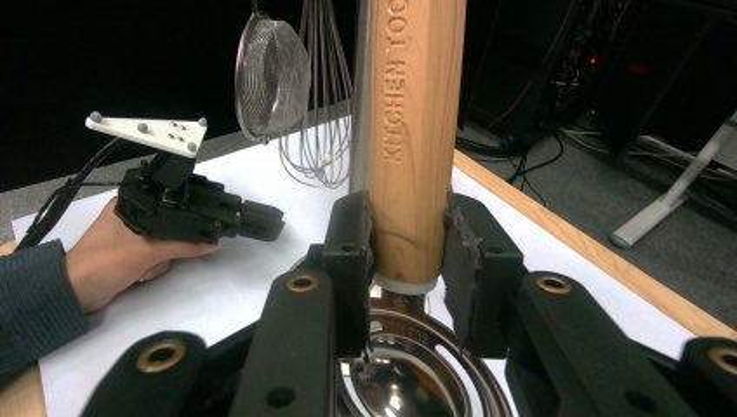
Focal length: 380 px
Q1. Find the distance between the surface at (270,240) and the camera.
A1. Looks like 36.5 cm.

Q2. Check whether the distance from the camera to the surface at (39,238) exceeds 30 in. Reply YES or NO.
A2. NO

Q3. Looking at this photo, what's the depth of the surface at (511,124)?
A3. Close to 161.3 cm.

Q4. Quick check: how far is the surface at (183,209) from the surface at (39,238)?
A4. roughly 13.8 cm

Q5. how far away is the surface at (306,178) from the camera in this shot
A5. The camera is 50.6 cm from the surface at (306,178).

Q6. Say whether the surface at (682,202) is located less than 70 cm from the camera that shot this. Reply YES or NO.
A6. NO

